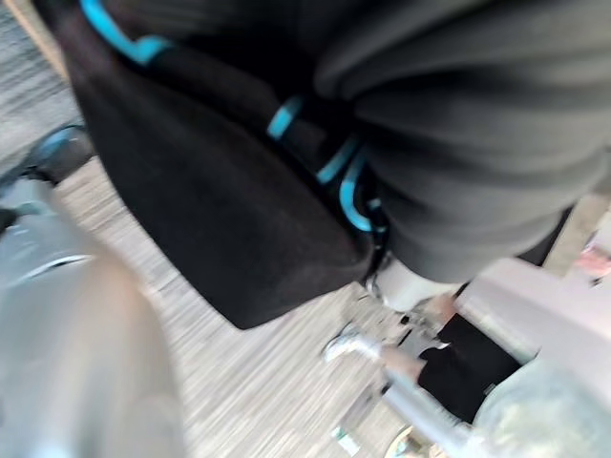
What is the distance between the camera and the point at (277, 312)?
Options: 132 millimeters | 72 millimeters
132 millimeters
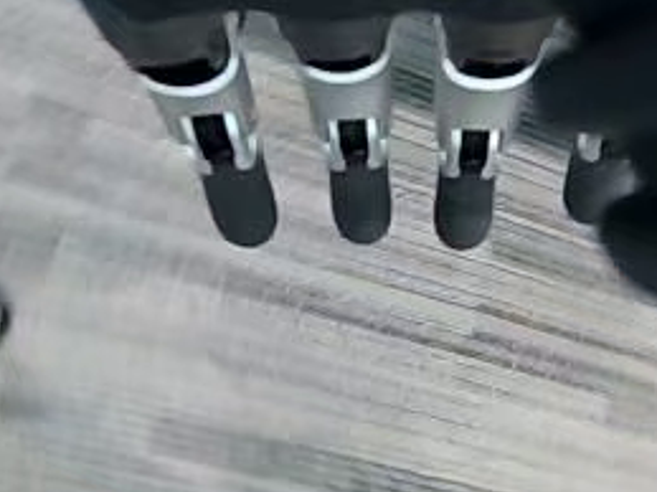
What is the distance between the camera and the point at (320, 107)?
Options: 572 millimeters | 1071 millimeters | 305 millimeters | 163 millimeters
163 millimeters
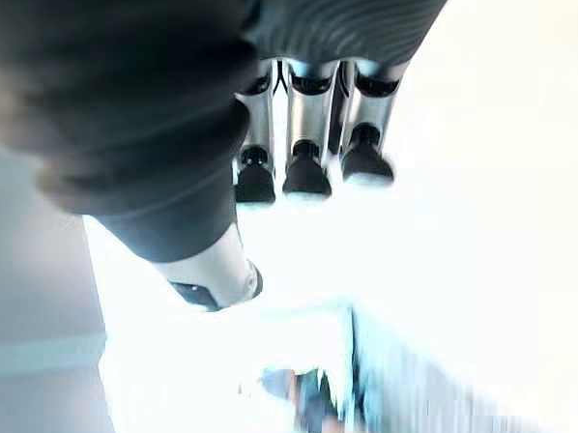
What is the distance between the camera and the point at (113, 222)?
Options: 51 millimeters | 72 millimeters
72 millimeters
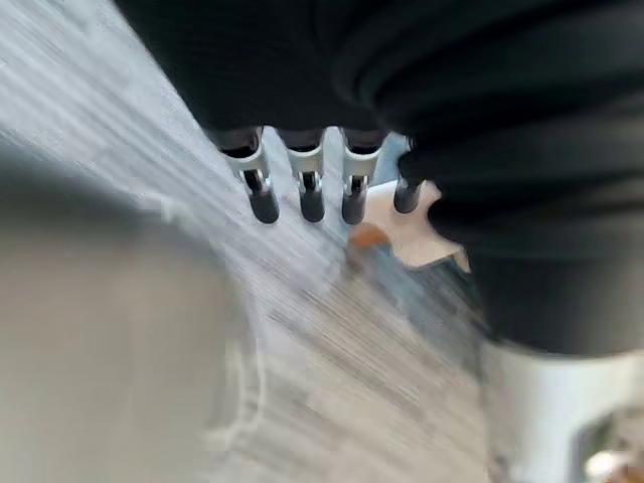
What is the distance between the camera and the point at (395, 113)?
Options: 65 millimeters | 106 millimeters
65 millimeters
